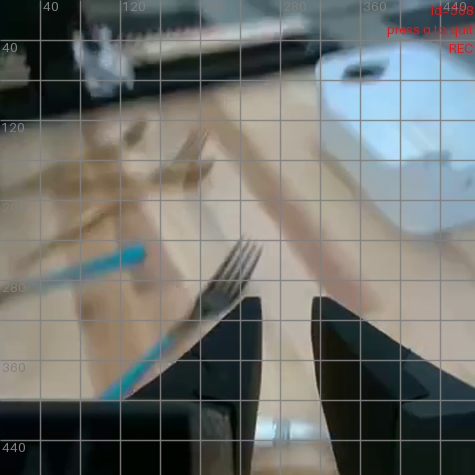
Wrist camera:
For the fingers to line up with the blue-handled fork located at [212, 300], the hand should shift 4 centimetres left.
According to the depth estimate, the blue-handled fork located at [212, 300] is 32 centimetres from the camera.
